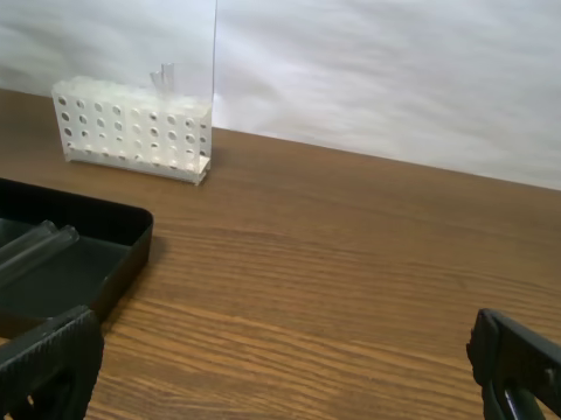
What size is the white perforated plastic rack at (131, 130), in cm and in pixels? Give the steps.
Actual span ≈ 19.4 cm
Edges: (56, 115), (211, 143)
Span in the image = √((211 - 56)² + (143 - 115)²) = 158 px
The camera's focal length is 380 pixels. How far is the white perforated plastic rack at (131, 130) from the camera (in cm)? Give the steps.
Distance = focal length · actual span / span in the image = 380 · 19.4 / 158 = 46.7 cm
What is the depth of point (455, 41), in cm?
52.5
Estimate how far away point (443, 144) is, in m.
0.605
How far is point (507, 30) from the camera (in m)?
0.510
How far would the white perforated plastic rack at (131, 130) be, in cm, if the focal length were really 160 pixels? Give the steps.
Distance = focal length · actual span / span in the image = 160 · 19.4 / 158 = 19.6 cm
